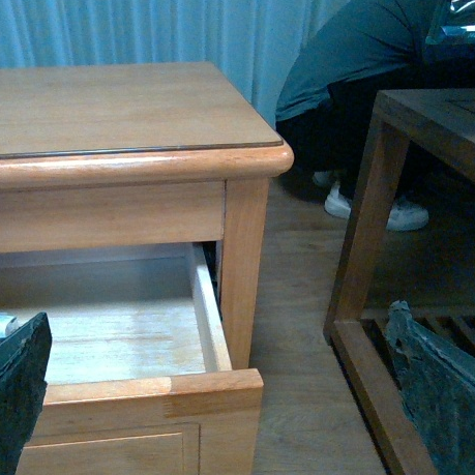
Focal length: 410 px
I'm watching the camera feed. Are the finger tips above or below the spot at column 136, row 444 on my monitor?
above
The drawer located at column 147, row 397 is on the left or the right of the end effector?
left
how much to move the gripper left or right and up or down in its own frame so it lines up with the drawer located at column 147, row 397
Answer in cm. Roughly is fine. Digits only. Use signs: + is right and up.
[-3, -13]
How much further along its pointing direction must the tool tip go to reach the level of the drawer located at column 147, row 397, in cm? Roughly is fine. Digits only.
8
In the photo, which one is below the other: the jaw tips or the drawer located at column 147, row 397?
the drawer located at column 147, row 397
